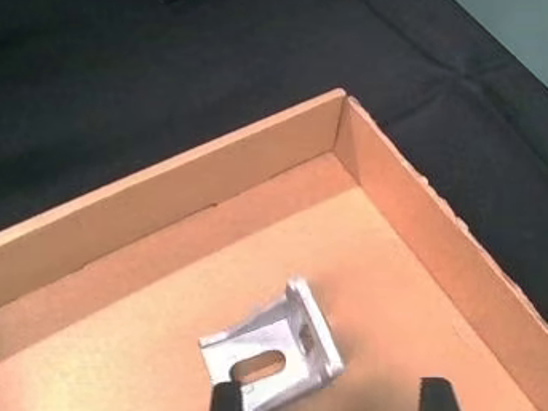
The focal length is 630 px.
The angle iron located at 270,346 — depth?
0.250 meters
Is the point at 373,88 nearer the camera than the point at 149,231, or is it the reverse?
The point at 149,231
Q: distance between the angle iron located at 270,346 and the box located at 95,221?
0.085 meters
